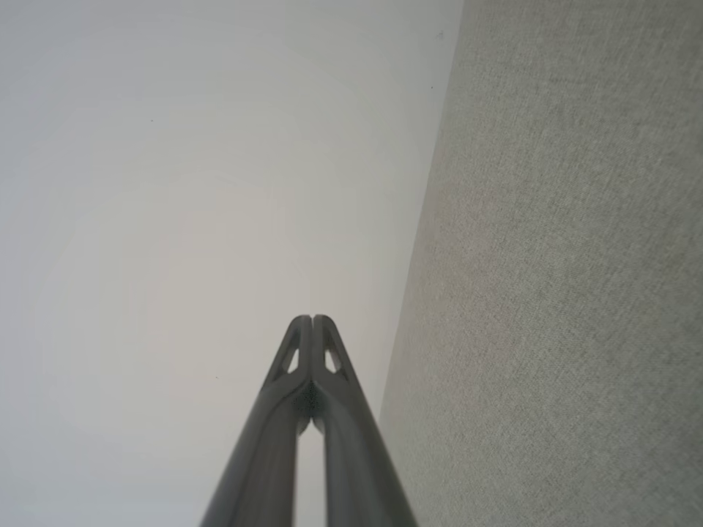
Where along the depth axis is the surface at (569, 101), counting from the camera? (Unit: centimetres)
roughly 18.0 cm

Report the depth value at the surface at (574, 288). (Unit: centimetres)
roughly 17.1 cm

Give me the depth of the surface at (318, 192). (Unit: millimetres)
roughly 603 mm

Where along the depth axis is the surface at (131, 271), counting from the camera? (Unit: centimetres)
roughly 57.0 cm

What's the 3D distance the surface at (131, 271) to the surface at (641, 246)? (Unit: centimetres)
roughly 63.9 cm

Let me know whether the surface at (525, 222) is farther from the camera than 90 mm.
yes

